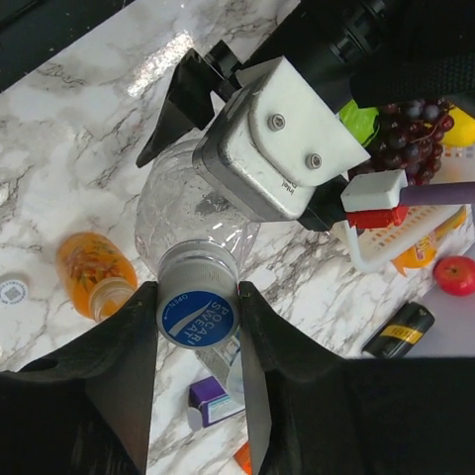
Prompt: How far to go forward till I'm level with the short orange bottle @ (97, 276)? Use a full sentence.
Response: Looking down the gripper's axis, the fingertips are behind the short orange bottle @ (97, 276) by 4.2 in.

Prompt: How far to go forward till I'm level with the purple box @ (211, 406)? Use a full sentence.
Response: Looking down the gripper's axis, the fingertips are behind the purple box @ (211, 406) by 3.2 in.

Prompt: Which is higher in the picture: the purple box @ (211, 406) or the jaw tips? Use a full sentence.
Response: In the picture, the jaw tips appear higher than the purple box @ (211, 406).

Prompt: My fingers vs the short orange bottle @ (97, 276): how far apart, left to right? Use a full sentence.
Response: The side offset from the fingertips to the short orange bottle @ (97, 276) works out to 3.6 in to the left.

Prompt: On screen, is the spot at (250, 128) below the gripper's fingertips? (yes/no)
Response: No.

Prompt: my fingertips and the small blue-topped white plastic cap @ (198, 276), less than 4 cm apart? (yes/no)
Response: Yes.

